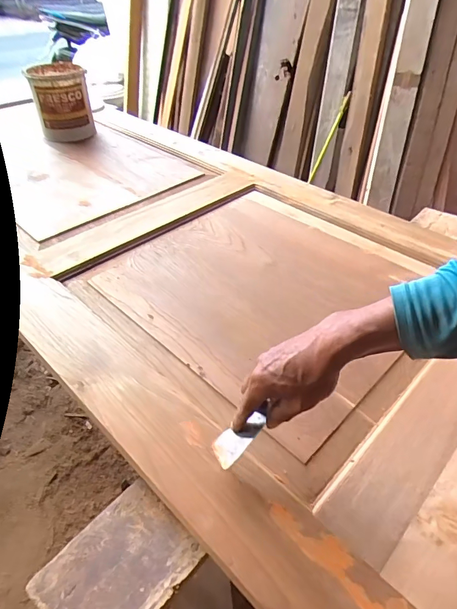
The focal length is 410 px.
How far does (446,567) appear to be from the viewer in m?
0.422

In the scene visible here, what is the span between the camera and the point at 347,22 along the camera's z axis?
1.969m

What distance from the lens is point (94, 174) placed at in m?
1.140

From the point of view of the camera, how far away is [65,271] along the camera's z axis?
79.5 cm

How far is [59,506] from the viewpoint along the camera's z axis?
48.91 inches

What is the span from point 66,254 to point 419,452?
0.724 metres

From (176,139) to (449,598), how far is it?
51.15 inches

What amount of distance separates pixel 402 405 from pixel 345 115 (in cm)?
189.2

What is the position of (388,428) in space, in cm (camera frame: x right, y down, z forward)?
(21.1, 16.4, 53.6)

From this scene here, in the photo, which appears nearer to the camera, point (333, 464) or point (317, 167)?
point (333, 464)

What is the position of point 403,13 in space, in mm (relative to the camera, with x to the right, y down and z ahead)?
(855, -1417, 1974)

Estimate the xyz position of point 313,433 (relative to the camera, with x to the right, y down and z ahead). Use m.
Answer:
(0.114, 0.173, 0.545)

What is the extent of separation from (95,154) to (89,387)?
0.891 metres

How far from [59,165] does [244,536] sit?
3.675 ft

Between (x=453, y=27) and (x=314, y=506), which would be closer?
(x=314, y=506)

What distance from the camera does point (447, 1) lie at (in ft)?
6.070

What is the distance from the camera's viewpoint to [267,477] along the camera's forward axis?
1.627ft

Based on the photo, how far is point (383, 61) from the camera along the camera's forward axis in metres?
2.047

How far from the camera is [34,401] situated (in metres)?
1.560

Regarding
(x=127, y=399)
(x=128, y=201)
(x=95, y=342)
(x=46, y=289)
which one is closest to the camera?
(x=127, y=399)

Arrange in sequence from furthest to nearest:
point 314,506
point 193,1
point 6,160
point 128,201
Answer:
point 193,1 > point 6,160 > point 128,201 > point 314,506

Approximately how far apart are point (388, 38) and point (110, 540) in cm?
241.2

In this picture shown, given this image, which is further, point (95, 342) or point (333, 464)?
point (95, 342)
